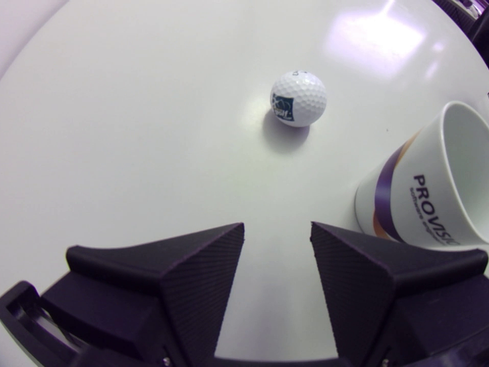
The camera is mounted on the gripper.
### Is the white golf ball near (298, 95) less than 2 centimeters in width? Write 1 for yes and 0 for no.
0

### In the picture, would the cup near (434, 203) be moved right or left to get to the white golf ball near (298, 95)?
Left

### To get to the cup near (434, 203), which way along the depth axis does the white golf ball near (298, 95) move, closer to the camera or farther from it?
Closer

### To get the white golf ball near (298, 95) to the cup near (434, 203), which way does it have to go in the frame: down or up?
Down

